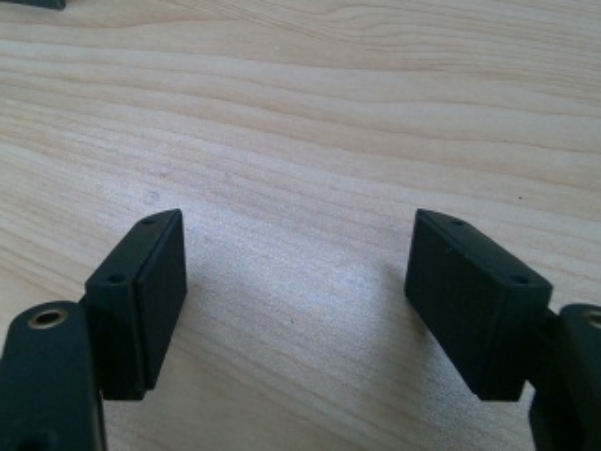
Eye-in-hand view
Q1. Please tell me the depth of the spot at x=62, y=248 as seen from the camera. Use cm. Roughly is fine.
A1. 11 cm

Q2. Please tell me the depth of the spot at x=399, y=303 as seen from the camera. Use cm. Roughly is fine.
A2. 11 cm

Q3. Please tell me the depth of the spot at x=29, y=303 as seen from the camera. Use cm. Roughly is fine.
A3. 10 cm

